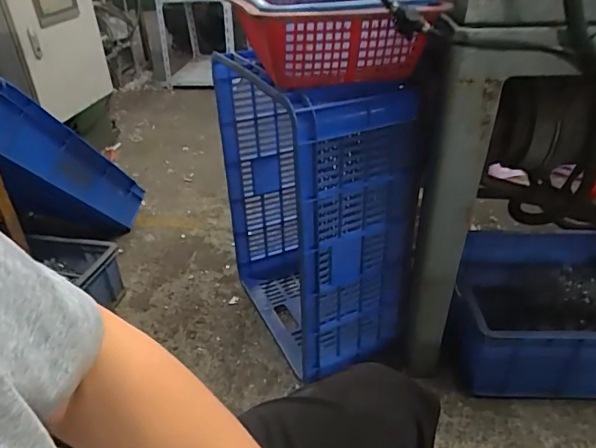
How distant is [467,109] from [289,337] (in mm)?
667

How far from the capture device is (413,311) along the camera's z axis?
0.955 meters

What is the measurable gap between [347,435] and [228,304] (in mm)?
866

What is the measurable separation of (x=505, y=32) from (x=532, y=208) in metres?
0.462

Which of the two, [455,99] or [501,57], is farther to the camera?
[455,99]

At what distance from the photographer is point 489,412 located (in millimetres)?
924

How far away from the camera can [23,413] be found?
7.69 inches

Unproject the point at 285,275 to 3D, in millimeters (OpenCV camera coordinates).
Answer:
(-35, 141, 1297)

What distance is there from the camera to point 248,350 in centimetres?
110.7

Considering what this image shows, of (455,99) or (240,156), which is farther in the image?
(240,156)

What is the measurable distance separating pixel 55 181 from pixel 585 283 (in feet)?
4.353

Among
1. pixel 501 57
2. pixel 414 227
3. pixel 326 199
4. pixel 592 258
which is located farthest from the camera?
pixel 592 258

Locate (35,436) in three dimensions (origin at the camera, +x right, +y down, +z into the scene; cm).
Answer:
(-11.2, 9.1, 20.1)

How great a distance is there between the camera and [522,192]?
95.7 cm

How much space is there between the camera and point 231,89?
104.1cm

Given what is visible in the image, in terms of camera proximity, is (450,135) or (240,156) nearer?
(450,135)

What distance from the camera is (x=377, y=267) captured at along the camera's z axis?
91.1cm

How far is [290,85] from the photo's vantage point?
758mm

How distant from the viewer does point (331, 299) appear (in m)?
0.899

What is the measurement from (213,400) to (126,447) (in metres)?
0.059

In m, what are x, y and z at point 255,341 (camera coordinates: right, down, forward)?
(-0.102, 0.281, 1.127)

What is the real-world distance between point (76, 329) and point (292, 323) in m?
0.958

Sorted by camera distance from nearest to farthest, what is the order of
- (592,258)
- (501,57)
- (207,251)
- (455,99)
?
(501,57)
(455,99)
(592,258)
(207,251)
